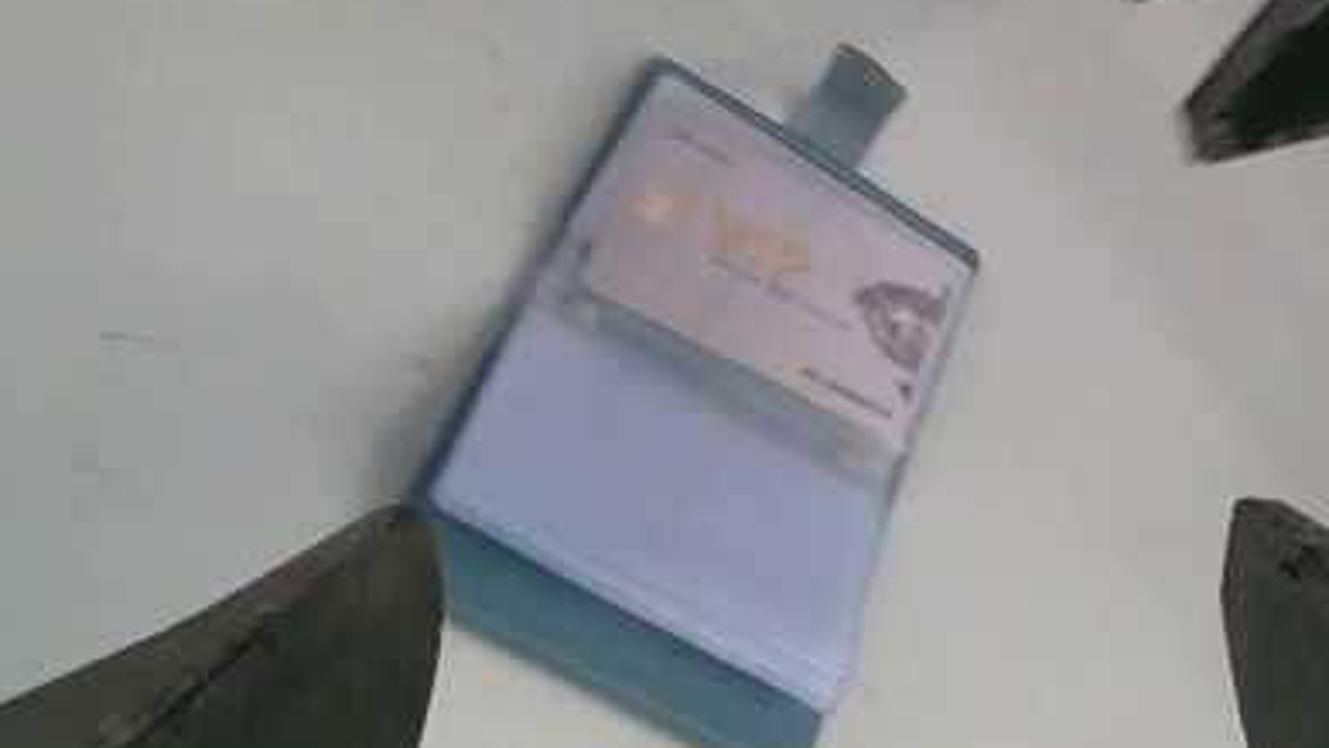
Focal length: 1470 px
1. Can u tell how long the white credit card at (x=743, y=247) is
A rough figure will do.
0.09 m
